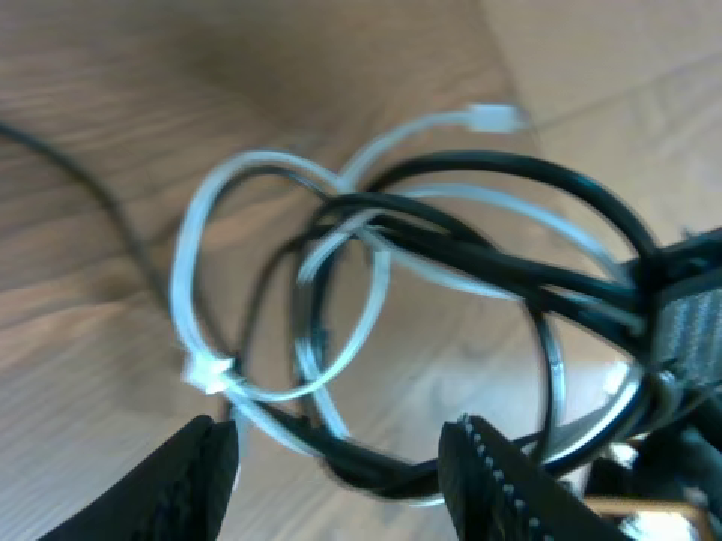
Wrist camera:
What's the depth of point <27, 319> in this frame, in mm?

About 205 mm from the camera.

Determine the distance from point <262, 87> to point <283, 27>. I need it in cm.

That's roughly 6.7 cm.

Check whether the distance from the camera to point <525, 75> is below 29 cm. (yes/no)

No.

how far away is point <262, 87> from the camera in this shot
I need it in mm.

343 mm, roughly.

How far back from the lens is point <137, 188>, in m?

The camera is 0.256 m from point <137, 188>.

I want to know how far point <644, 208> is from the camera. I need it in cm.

It's about 71.1 cm away.

